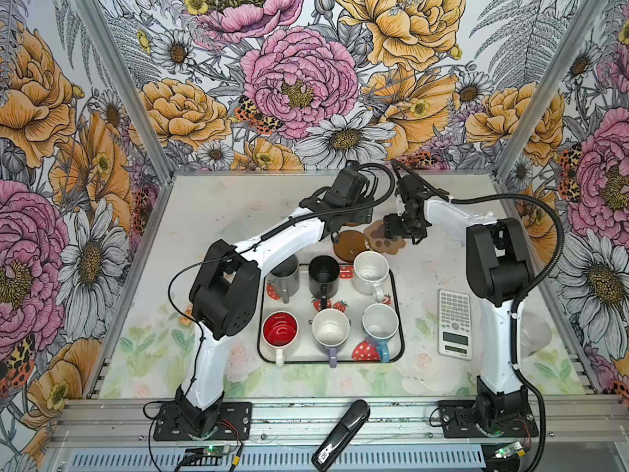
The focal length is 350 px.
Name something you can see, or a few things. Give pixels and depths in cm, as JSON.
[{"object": "white mug purple handle", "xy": [330, 327], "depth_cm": 87.8}, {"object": "white calculator", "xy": [455, 330], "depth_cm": 86.8}, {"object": "white strawberry tray", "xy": [349, 324], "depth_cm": 80.3}, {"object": "red inside white mug", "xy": [280, 329], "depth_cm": 86.0}, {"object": "black stapler", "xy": [359, 413], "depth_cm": 70.9}, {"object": "white mug blue handle", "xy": [379, 321], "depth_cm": 86.5}]
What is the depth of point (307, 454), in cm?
71.5
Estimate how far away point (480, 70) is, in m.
1.001
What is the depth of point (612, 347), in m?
0.807
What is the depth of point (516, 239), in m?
0.605
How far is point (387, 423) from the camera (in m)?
0.765
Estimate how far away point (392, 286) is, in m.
0.949
